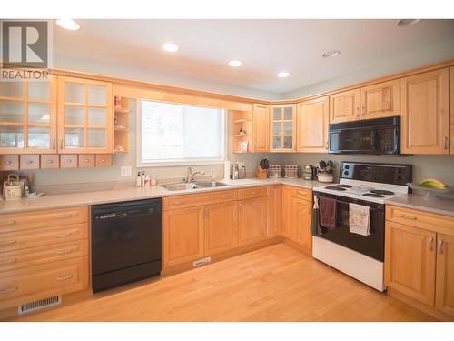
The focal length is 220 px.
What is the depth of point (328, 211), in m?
2.61
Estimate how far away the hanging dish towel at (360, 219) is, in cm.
227.1
